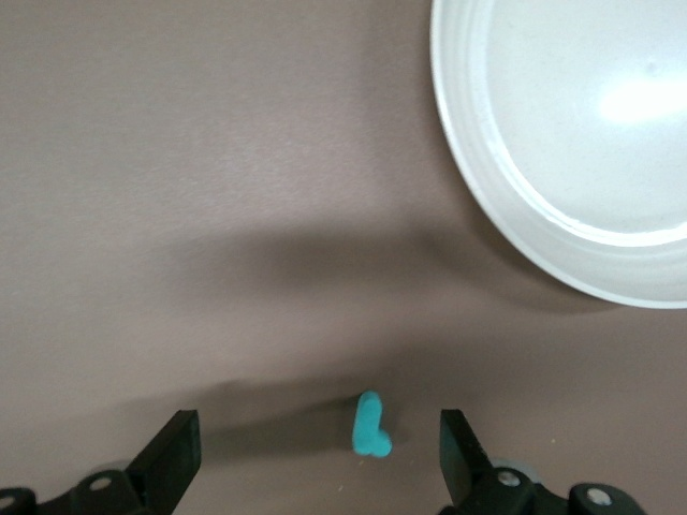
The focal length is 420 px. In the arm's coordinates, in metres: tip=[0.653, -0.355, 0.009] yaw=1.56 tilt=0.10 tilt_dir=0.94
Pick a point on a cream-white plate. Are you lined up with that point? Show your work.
Cream-white plate: at (561, 96)
Spot straight below the gripper: (320, 397)
Gap right in the image ≈ 0.107 m
Gap up in the image ≈ 0.127 m
Image right, in the arm's axes = (cos(yaw), sin(yaw)) = (cos(1.56), sin(1.56)) = (0.011, 1.000)
Image up, in the arm's axes = (-sin(yaw), cos(yaw)) = (-1.000, 0.011)
Move = gap right × image right + gap up × image up = 0.107 × (0.011, 1.000) + 0.127 × (-1.000, 0.011) = (-0.126, 0.108) m
Goal = tip + move = (0.653, -0.355) + (-0.126, 0.108) = (0.527, -0.247) m
Distance to move = √((-0.126)² + 0.108²) = 0.166 m
Lined up (within 0.02 m)? 0.166 ≥ 0.02, so no
